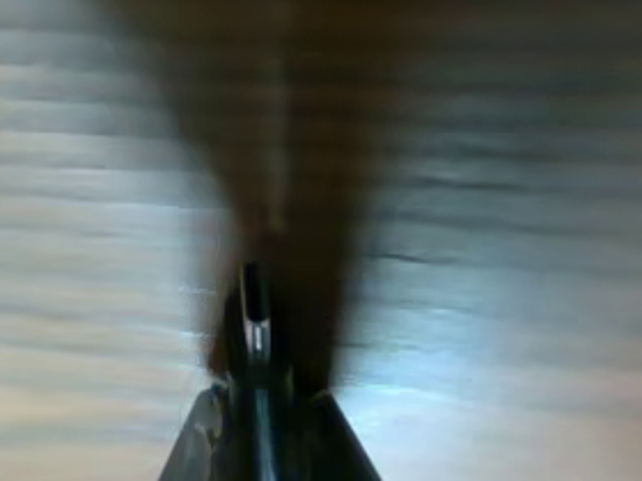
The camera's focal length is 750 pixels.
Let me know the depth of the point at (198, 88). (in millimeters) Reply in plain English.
From the lens, the point at (198, 88) is about 59 mm away.
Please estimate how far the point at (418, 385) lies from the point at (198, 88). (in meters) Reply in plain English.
The distance of the point at (418, 385) from the point at (198, 88) is about 0.052 m.
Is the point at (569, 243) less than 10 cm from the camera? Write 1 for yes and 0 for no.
1
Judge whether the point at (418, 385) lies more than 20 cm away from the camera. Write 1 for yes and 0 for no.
0
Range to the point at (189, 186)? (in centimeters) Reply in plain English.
In camera coordinates, the point at (189, 186) has a depth of 6.9 cm.
